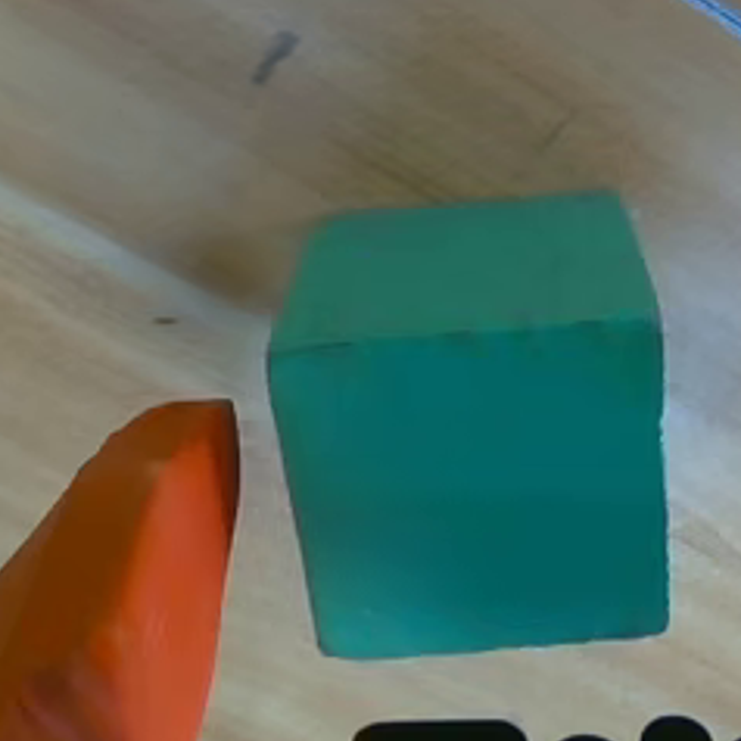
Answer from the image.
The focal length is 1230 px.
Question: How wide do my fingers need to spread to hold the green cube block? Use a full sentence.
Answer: The green cube block is approximately 1.5 in in width.

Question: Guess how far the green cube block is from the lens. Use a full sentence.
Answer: The green cube block sits 4.9 in from the camera.

